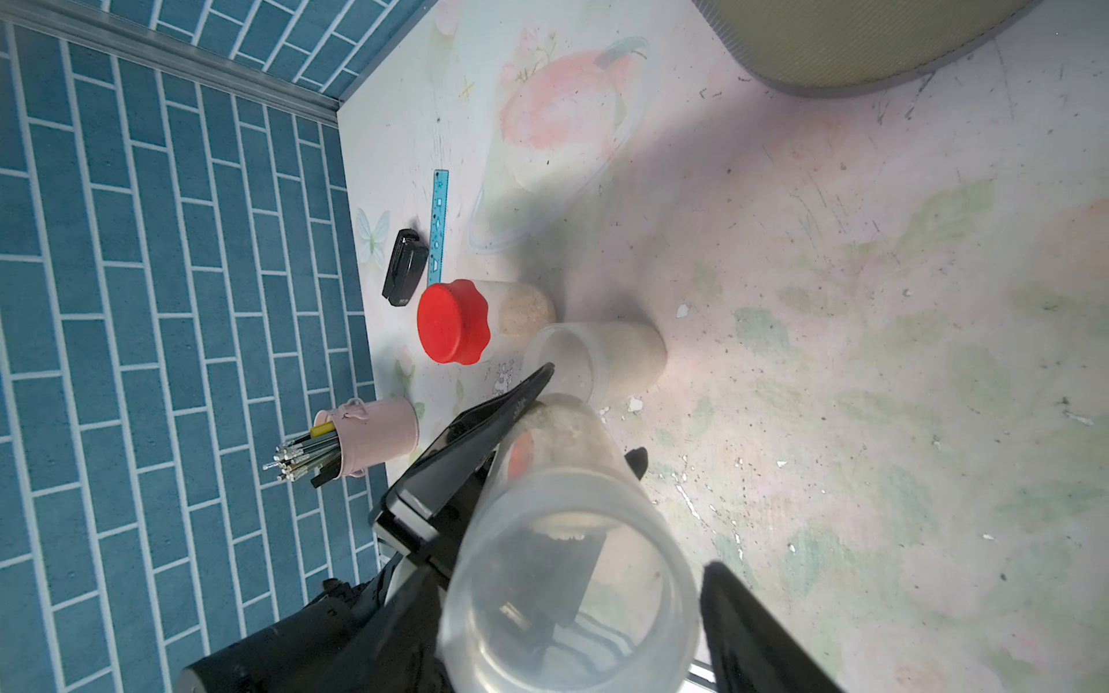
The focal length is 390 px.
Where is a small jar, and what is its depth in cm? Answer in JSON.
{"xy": [479, 321], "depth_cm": 33.6}
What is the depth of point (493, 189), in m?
0.464
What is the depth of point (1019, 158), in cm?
21.6
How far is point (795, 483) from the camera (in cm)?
30.0
